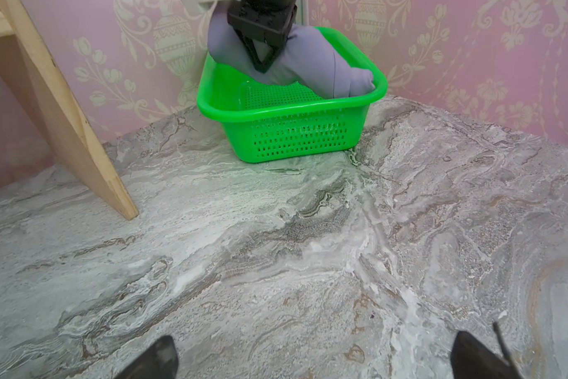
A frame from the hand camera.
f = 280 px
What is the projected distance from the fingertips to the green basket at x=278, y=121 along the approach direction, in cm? 30.0cm.
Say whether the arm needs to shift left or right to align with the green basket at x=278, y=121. Left.
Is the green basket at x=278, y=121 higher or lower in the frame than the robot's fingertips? Higher.
